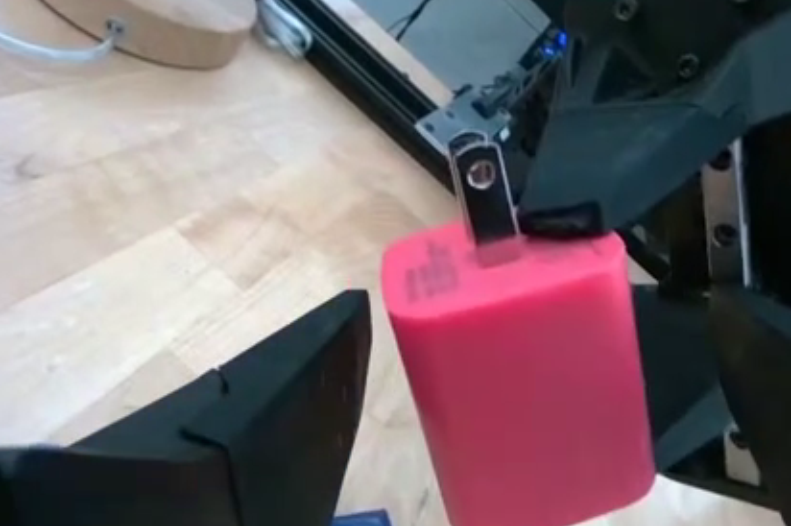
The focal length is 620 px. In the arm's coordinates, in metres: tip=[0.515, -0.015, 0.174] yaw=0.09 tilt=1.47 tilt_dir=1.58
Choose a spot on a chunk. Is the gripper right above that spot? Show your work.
Chunk: at (523, 377)
Spot straight below the gripper: (536, 308)
Gap right in the picture ≈ -0.007 m
Gap up in the picture ≈ -0.024 m
Picture right, in the arm's axes = (cos(yaw), sin(yaw)) = (cos(0.09), sin(0.09)) = (0.996, 0.090)
Picture up, in the arm's axes = (-sin(yaw), cos(yaw)) = (-0.090, 0.996)
Move = gap right · picture right + gap up · picture up = -0.007 · (0.996, 0.090) + (-0.024) · (-0.090, 0.996) = (-0.005, -0.025) m
Target = tip + move = (0.515, -0.015) + (-0.005, -0.025) = (0.510, -0.040) m
Distance to move = √((-0.005)² + (-0.025)²) = 0.025 m
Lined up (within 0.02 m)? 0.025 ≥ 0.02, so no
